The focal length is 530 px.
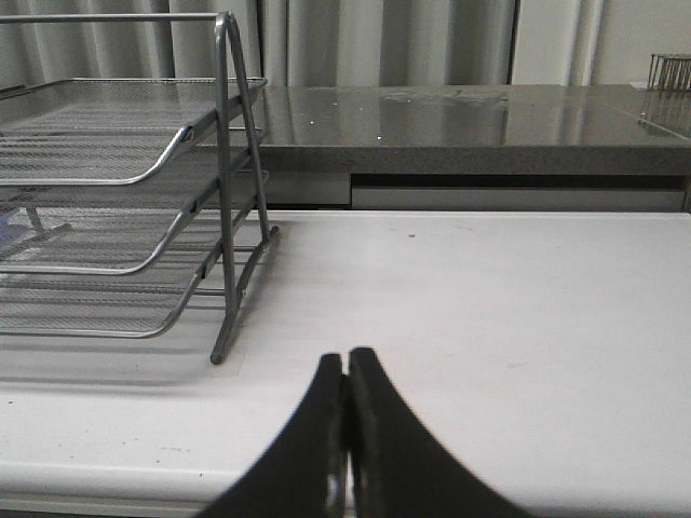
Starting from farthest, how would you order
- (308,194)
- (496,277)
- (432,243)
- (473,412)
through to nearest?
(308,194), (432,243), (496,277), (473,412)

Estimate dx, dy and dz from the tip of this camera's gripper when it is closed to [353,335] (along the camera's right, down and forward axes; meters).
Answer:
(0.007, 0.047, 0.358)

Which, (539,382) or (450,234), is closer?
(539,382)

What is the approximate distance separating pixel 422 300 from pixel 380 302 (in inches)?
1.66

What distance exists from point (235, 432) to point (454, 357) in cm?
18.4

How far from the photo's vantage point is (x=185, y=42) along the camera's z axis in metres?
1.30

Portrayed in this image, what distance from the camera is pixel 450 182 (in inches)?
29.00

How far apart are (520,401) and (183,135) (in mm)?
314

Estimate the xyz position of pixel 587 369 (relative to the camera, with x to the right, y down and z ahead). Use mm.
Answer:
(195, 98, 425)

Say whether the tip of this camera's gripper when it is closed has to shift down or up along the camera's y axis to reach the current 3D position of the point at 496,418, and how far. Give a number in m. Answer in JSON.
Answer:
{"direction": "down", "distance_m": 0.089}

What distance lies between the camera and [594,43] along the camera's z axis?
3.948 ft

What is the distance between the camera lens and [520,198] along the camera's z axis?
2.401 ft

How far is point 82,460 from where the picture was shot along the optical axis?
349 millimetres

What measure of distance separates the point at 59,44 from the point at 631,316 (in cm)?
139.7

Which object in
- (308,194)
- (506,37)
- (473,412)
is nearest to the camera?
(473,412)

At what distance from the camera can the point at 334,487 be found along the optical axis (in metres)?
0.07

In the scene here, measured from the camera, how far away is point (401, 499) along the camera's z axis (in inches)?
2.43

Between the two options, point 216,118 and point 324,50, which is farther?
point 324,50

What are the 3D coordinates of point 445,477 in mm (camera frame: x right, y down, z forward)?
(13, 29, 67)

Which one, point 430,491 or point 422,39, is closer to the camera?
point 430,491

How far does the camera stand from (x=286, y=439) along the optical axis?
7.8cm

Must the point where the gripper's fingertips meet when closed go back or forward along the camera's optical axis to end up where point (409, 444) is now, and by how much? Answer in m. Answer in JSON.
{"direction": "back", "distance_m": 0.041}

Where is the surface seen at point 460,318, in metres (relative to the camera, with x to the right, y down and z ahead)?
(0.110, 0.068, 0.496)

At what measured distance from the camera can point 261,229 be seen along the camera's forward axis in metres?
0.62

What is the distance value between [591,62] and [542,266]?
840 mm

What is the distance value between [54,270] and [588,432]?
1.318 feet

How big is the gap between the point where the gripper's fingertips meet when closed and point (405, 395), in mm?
299
